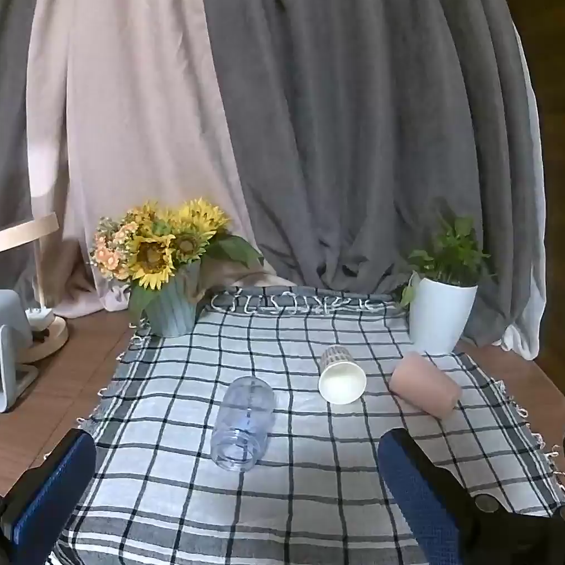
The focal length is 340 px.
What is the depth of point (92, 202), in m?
0.671
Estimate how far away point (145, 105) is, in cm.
58.6
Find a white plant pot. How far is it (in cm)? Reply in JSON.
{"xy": [442, 312], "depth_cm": 55.5}
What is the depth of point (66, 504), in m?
0.080
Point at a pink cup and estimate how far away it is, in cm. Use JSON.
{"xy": [425, 386], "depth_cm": 44.6}
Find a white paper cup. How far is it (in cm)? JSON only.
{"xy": [341, 377], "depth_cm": 48.5}
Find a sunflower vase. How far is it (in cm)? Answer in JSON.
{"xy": [171, 304], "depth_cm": 65.9}
